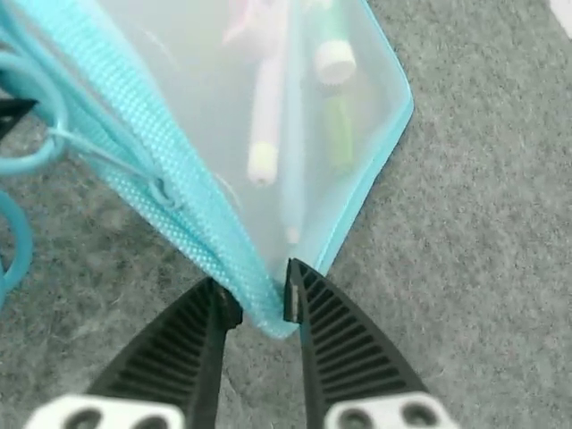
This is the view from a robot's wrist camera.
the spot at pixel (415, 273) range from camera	23.4cm.
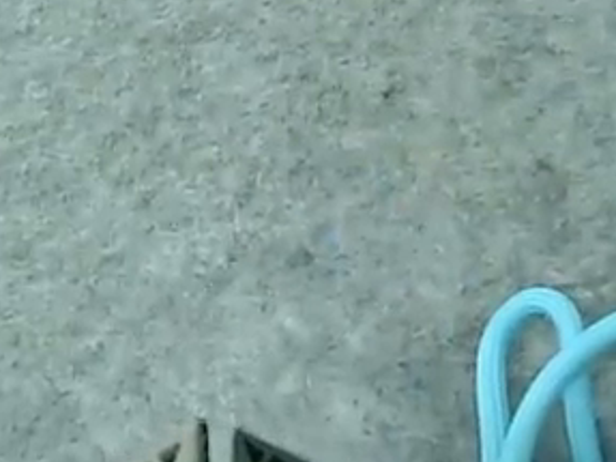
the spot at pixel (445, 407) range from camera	20.0cm.
